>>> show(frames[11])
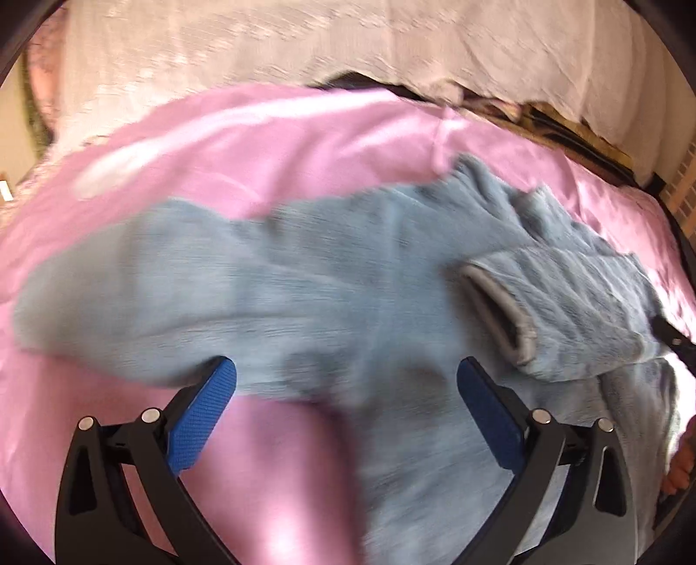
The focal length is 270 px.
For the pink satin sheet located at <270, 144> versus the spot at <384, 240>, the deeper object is the pink satin sheet located at <270, 144>.
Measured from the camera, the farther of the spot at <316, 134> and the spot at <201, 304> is the spot at <316, 134>.
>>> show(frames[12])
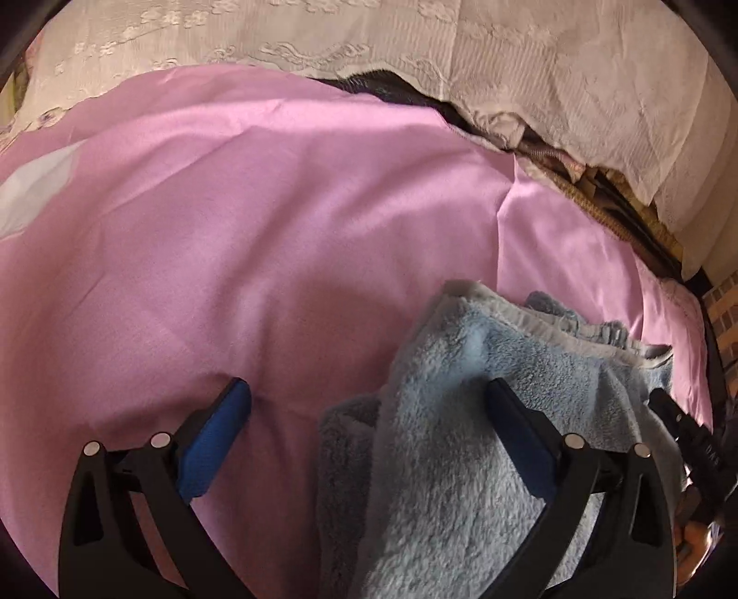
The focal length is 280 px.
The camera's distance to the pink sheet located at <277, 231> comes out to 15.1 cm.
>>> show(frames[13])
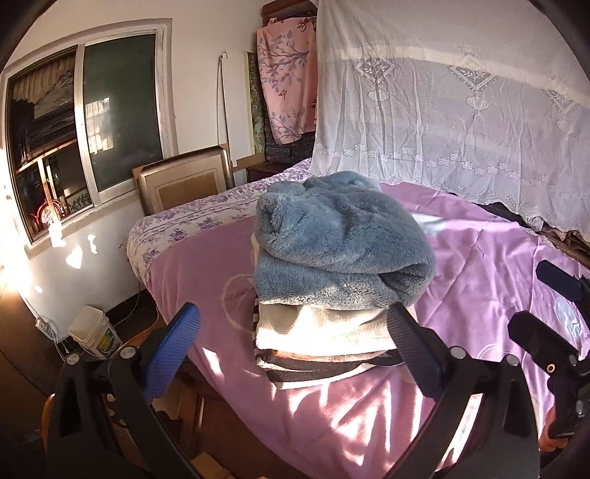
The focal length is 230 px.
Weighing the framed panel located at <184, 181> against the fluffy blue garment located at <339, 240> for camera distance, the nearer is the fluffy blue garment.
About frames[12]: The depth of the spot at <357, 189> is 19.5 cm.
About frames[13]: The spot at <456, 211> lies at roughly 64.0 cm from the camera.
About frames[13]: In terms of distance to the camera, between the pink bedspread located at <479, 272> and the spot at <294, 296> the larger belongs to the pink bedspread located at <479, 272>.
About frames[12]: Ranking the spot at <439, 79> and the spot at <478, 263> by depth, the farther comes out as the spot at <439, 79>.
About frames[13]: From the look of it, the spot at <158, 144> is 115.5 cm from the camera.
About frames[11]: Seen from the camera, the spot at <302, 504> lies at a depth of 8.3 cm.
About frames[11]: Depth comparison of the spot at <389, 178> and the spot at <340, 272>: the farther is the spot at <389, 178>.
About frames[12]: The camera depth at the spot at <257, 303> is 12.3 cm.
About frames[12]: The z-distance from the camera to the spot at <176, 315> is 10.4 cm.
